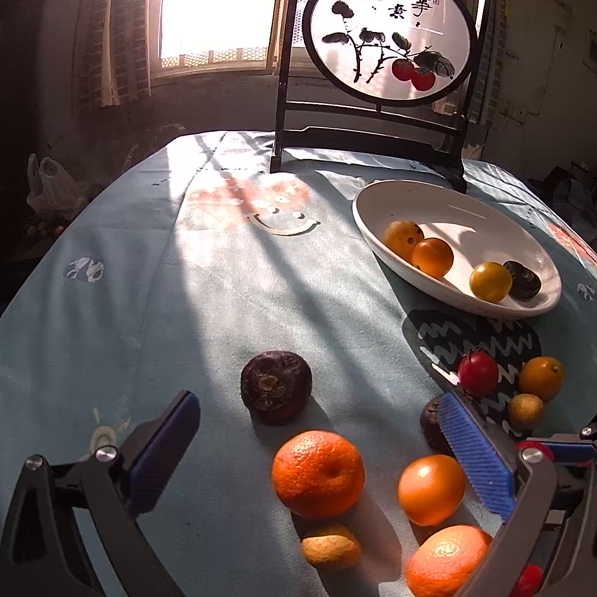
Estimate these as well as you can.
**Would taping a card over the left half of the image leave the dark brown fruit @ <430, 427> mostly uncovered?**
yes

**If this photo were printed on thin paper and viewed from the printed side, on which side would the white plate @ <478, 232> be: left or right?**
right

**Would a hand coming straight in from the right edge of the frame pass the dark brown fruit @ <430, 427>'s horizontal position before reaching the dark round fruit @ <276, 381>'s?**
yes

